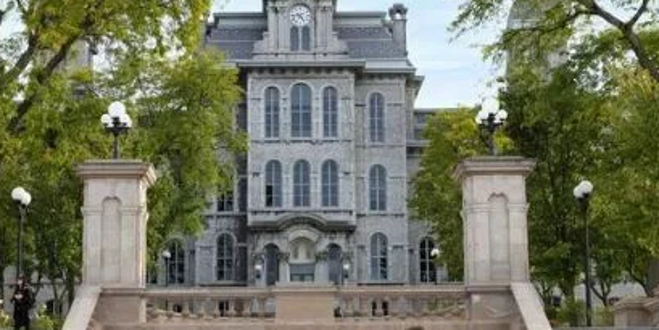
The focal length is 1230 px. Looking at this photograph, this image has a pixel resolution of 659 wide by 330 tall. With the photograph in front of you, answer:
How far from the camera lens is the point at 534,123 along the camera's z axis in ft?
125

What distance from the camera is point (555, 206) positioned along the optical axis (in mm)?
39033

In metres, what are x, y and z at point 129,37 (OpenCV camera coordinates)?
(-5.44, -3.46, 33.45)

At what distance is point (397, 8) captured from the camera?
256 ft

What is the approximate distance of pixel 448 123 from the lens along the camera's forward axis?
1985 inches

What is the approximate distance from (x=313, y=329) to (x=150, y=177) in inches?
186

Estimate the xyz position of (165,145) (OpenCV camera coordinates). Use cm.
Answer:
(-639, -75, 4775)

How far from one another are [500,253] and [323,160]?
159ft

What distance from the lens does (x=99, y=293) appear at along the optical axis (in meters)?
22.4

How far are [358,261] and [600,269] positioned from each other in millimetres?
29326

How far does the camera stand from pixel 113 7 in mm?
32430

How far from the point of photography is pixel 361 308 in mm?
24052

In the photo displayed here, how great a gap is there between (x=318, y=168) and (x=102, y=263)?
4880 cm

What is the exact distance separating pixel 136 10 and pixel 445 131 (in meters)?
20.0

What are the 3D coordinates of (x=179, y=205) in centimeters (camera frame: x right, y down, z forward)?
(-594, 160, 4864)

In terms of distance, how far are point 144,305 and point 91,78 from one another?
74.6ft

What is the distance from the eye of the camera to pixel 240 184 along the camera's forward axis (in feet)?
242

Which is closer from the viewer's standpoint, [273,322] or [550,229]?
[273,322]

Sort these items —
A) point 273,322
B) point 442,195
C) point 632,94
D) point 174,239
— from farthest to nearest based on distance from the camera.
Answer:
point 174,239
point 442,195
point 632,94
point 273,322

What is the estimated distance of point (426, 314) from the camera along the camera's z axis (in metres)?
23.1

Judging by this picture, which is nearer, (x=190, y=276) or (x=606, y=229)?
(x=606, y=229)

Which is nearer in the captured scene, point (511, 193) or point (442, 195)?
point (511, 193)

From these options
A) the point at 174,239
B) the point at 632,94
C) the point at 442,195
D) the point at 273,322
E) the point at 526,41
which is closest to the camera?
the point at 273,322
